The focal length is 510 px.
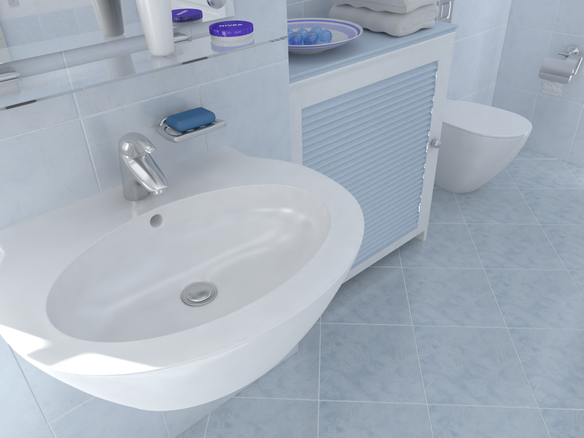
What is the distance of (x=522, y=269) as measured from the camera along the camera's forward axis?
2.07 m

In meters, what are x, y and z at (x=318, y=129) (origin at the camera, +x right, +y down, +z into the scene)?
(0.08, -0.27, 1.52)

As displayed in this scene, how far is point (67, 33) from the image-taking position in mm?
848

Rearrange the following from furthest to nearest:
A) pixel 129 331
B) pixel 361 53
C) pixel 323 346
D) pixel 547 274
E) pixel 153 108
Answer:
pixel 547 274 → pixel 323 346 → pixel 361 53 → pixel 153 108 → pixel 129 331

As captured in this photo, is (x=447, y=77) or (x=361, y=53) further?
(x=447, y=77)

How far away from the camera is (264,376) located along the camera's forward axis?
166 cm

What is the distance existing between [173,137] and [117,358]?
47cm

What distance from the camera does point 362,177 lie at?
1752 mm

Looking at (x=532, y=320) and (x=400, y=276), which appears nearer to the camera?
(x=532, y=320)

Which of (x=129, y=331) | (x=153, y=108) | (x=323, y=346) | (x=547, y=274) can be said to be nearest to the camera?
(x=129, y=331)

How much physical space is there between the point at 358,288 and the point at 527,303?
63cm

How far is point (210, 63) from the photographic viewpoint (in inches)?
41.7

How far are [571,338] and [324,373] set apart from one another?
87 cm

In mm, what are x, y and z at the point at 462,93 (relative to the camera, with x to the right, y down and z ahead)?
(935, -688, 2768)

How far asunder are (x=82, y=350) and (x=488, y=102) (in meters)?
2.88

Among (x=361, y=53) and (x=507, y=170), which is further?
(x=507, y=170)

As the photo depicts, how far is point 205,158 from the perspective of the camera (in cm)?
112

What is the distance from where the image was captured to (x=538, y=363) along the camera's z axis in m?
1.67

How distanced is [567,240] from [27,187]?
7.04 feet

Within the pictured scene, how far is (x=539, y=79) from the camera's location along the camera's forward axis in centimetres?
278

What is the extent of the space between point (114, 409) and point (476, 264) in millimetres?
1499

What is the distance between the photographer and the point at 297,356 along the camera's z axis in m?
1.73

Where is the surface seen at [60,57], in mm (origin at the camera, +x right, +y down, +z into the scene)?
(-395, -275, 861)
